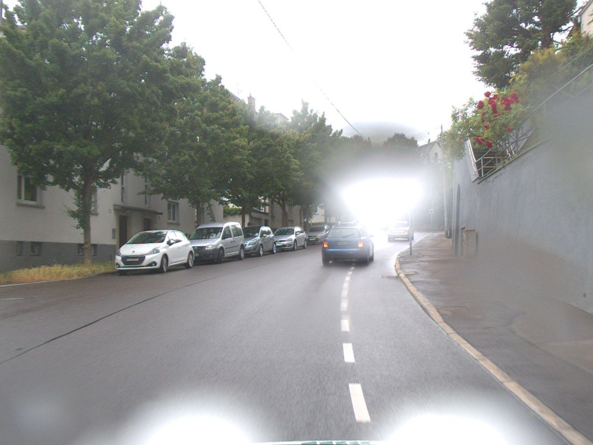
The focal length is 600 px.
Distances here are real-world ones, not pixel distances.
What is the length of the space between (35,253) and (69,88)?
838 cm

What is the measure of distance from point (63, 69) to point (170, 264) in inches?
279

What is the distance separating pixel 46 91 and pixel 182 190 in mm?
10943

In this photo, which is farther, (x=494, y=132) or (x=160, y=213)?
(x=160, y=213)

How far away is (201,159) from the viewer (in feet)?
104

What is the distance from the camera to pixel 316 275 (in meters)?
17.5

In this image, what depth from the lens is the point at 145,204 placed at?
33002mm

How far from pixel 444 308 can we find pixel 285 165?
29226 millimetres

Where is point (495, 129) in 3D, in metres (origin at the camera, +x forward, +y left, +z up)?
(14.11, -4.76, 2.12)

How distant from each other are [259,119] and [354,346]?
106ft

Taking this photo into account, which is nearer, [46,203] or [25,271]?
[25,271]

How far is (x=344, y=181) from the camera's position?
5691 centimetres

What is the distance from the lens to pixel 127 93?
64.8 feet

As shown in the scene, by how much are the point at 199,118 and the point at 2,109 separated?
28.7ft

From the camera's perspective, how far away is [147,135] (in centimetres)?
2452

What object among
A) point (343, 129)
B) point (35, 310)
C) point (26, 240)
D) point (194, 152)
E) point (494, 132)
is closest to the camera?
point (35, 310)

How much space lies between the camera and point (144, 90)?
66.1ft

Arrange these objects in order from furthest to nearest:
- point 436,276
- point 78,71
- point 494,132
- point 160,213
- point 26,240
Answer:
point 160,213, point 26,240, point 78,71, point 436,276, point 494,132

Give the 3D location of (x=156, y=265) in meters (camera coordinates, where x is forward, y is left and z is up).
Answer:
(20.71, 4.80, -1.40)

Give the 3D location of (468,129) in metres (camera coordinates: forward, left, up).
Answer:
(18.05, -5.24, 2.70)

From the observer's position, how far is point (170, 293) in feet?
41.0

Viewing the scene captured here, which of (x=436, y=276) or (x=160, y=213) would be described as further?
(x=160, y=213)

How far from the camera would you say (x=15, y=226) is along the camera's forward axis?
76.6 ft
